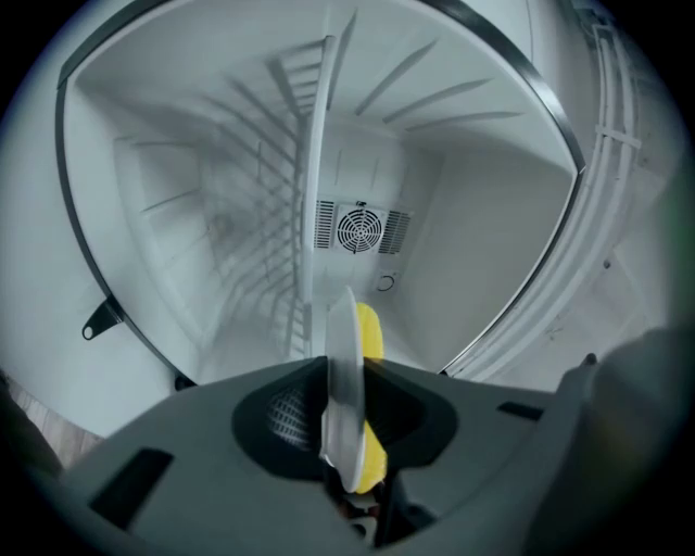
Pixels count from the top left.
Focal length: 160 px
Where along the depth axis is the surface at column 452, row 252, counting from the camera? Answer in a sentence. I'd estimate 24.1 centimeters.
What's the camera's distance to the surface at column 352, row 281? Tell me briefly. Maybe 36.6 centimeters.
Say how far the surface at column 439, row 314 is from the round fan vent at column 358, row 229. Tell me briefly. Roughly 20.8 centimeters.
